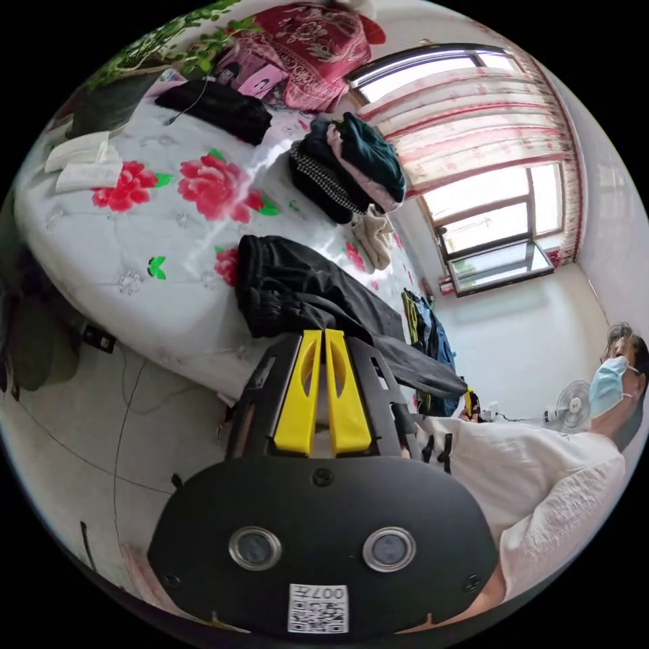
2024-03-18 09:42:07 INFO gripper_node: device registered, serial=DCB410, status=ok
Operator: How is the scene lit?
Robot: Bright daylight from the windows
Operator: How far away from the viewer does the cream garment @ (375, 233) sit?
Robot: Roughly 2.9 feet.
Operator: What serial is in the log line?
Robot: DCB410
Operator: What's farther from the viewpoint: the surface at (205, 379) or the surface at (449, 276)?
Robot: Probably the surface at (449, 276).
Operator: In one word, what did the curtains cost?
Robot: Unknown
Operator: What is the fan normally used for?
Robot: It is used to move air and keep people cool.
